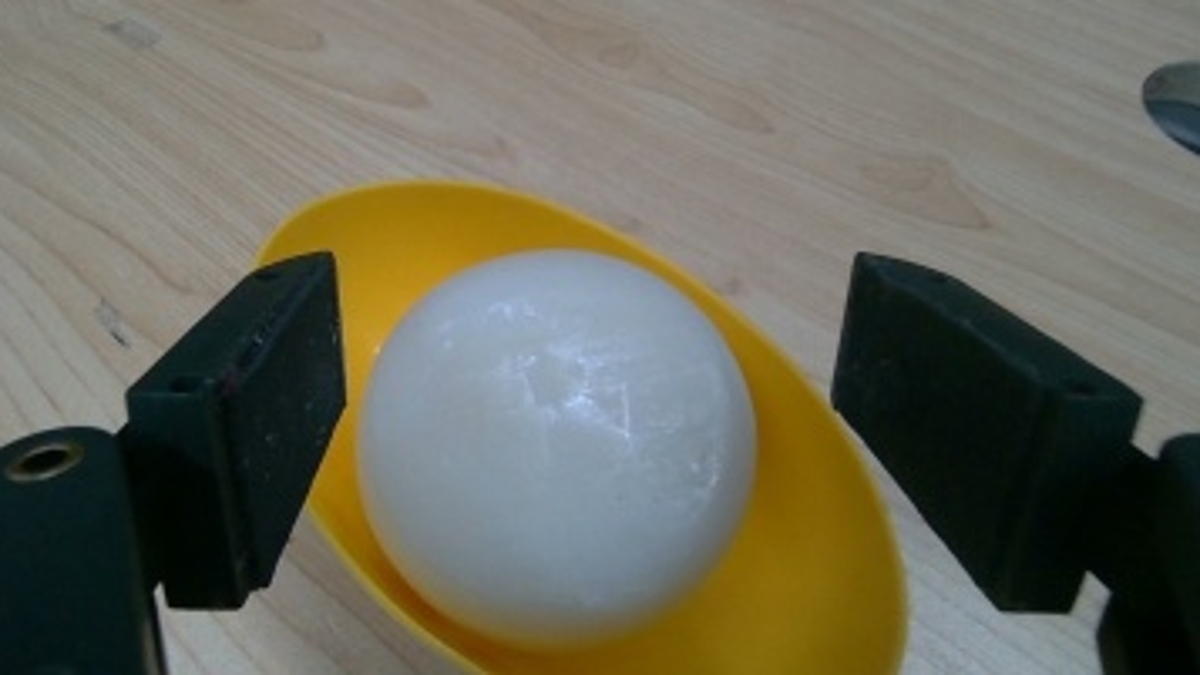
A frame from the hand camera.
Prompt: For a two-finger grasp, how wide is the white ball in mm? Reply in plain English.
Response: The white ball is roughly 63 mm across.

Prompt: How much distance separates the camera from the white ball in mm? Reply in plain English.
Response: The distance between the lens and the white ball is 110 mm.

